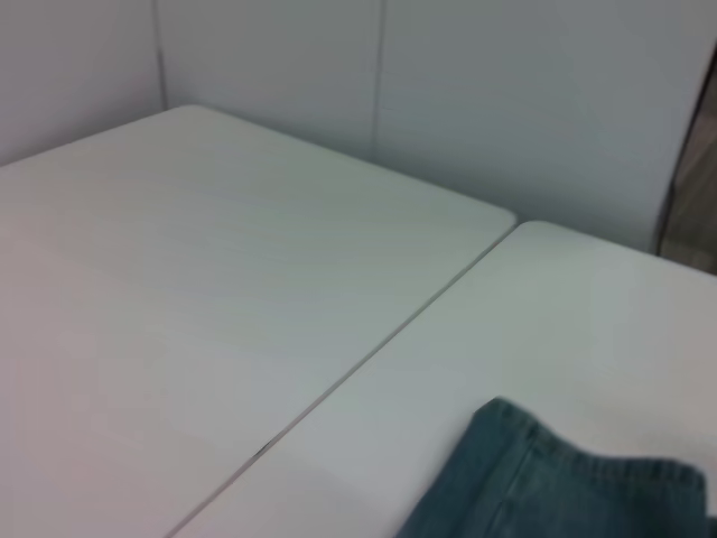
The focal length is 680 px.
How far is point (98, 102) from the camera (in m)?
1.005
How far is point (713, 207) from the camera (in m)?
2.068
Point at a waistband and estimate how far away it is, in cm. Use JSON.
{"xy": [631, 470], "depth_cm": 50.8}
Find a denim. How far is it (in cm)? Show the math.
Pixel: (511, 481)
Endpoints: (444, 468), (694, 468)
Size in the image = 694 - 444 = 250 px
Real size ~ 18.2 cm
Depth = focal length * real size / size in the image = 680 * 18.2 / 250 = 49.5 cm
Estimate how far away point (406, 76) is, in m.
0.871
